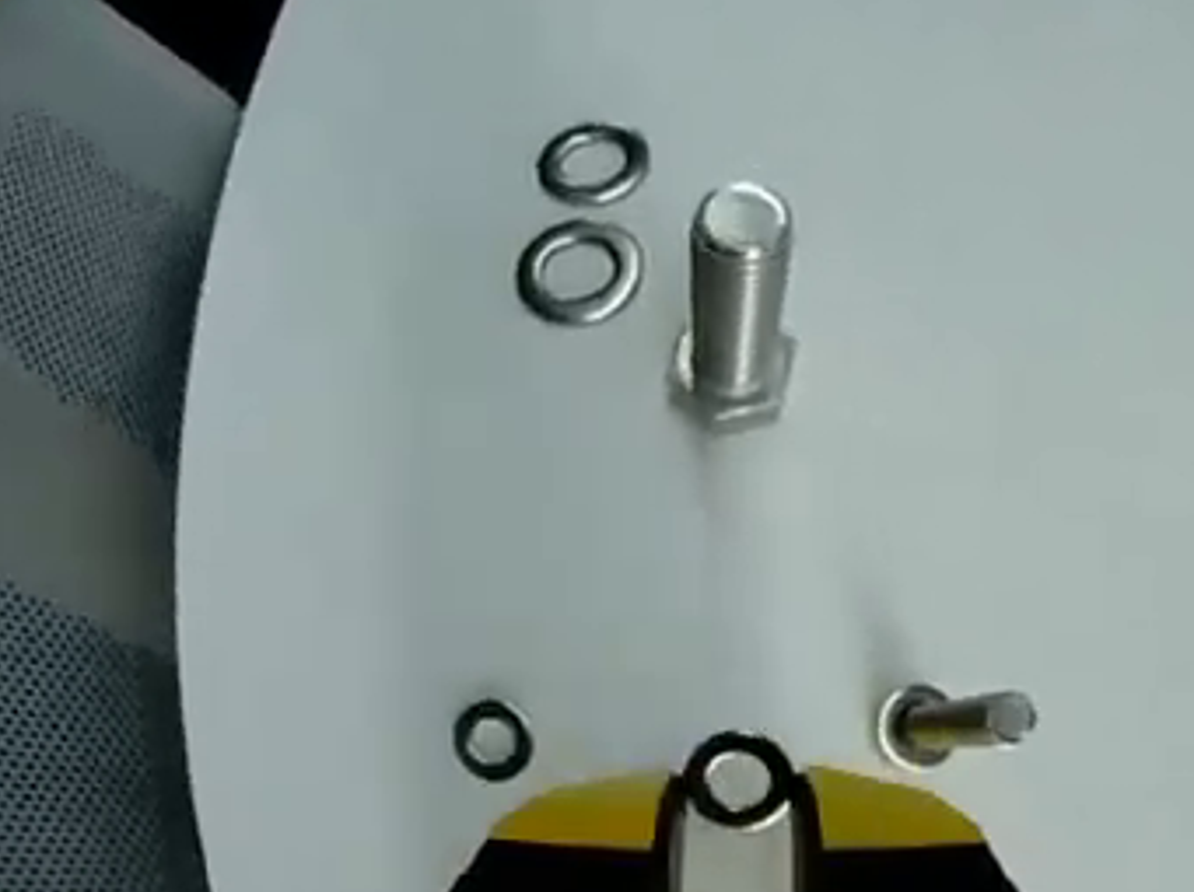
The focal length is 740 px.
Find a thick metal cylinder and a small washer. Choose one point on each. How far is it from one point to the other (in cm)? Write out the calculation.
Thick metal cylinder: pixel (744, 229), depth ≈ 13.3 cm
Small washer: pixel (579, 236), depth ≈ 21.4 cm
Difference in the image plane ≈ 5.0 cm
Depth difference = 21.4 − 13.3 = 8.1 cm
Straight-line distance = √(difference in the image plane² + depth difference²) = √(5.0² + 8.1²) = 9.5 cm
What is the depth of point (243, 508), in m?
0.182
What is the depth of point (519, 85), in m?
0.244
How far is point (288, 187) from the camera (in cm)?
22.8
